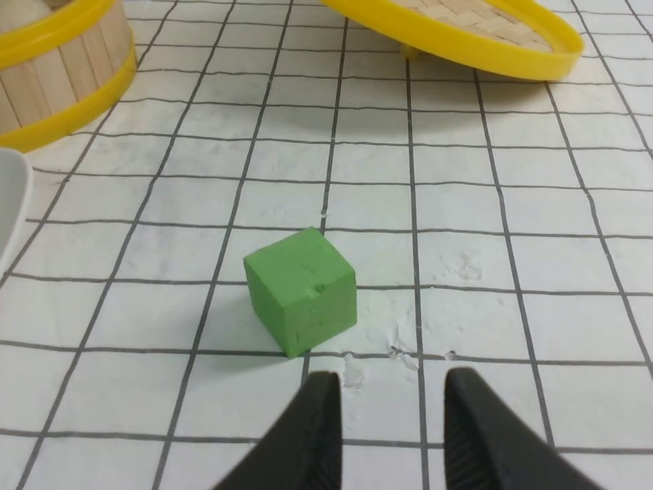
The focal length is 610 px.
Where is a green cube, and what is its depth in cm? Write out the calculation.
Position in the image: (301, 291)
Endpoints: (276, 241), (330, 338)
Size in the image = √((330 − 276)² + (338 − 241)²) = 111 px
True size ≈ 4.5 cm
Distance = focal length × true size / size in the image = 610 × 4.5 / 111 = 24.7 cm
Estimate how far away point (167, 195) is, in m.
0.323
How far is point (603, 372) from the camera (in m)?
0.243
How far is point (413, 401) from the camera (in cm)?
23.2
